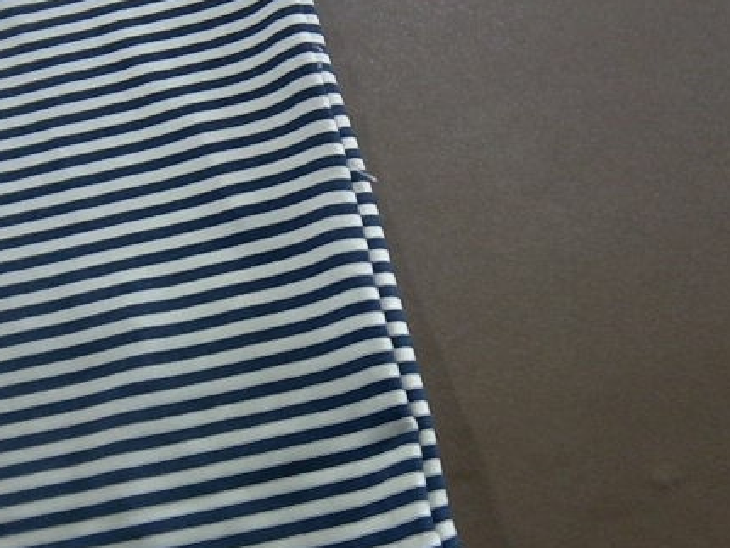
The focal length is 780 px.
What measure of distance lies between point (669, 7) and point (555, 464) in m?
0.12

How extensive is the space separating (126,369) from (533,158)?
110 mm

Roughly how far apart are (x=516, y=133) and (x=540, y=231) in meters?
0.03

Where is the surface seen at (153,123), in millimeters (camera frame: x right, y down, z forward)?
(-55, -39, 204)

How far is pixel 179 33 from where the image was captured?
212mm

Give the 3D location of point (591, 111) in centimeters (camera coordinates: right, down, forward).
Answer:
(5.6, -4.1, 19.6)

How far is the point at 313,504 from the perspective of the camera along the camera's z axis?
170 millimetres

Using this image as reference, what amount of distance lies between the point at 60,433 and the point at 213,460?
0.04 m

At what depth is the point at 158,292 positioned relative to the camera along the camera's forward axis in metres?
0.19

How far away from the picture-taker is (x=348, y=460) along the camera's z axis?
0.17 metres

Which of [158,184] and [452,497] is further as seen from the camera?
[158,184]

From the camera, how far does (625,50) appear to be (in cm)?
20.0

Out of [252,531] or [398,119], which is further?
[398,119]

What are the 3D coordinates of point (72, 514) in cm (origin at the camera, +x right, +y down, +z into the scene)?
(-6.5, 5.4, 17.5)

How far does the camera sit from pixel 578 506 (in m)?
0.17

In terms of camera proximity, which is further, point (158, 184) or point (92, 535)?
point (158, 184)

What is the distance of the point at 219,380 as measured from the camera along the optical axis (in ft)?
0.59

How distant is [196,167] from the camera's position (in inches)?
7.80

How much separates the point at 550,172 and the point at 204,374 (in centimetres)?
9.6

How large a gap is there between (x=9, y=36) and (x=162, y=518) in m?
0.14

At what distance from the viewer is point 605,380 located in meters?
0.17
